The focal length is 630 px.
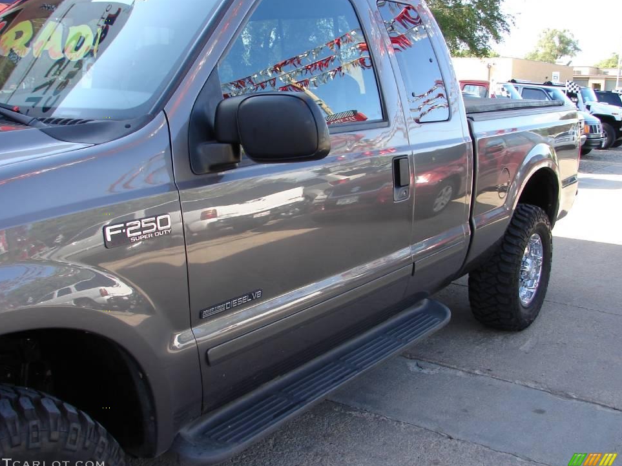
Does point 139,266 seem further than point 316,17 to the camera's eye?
No

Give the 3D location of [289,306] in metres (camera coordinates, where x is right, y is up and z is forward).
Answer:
(-0.08, -0.27, 2.30)

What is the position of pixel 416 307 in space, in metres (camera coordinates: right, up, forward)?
(0.57, -0.40, 3.40)

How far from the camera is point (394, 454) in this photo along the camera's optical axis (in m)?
2.82

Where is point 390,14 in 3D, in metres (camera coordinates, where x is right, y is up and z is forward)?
(0.38, 1.04, 2.99)

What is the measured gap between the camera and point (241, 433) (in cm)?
215

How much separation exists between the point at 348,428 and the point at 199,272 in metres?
1.48

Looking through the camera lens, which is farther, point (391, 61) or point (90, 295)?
point (391, 61)

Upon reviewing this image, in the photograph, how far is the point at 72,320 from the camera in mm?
1618

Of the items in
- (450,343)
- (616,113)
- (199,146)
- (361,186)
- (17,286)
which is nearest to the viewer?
(17,286)

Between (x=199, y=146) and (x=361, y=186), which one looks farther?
(x=361, y=186)

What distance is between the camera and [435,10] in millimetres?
17674

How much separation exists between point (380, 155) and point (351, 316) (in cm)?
70

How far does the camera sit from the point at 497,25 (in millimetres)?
19623

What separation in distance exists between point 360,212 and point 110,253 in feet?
3.74

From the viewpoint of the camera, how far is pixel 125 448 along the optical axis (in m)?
2.06

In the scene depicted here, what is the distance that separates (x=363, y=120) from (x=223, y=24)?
0.81 meters

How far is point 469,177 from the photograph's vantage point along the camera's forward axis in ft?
10.9

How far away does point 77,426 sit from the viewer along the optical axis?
1.69 m

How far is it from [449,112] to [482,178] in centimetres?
43

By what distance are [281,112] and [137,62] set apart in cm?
58

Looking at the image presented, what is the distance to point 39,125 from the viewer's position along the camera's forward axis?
1.91 metres

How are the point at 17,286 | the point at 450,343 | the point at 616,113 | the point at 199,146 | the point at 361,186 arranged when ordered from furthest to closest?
the point at 616,113
the point at 450,343
the point at 361,186
the point at 199,146
the point at 17,286
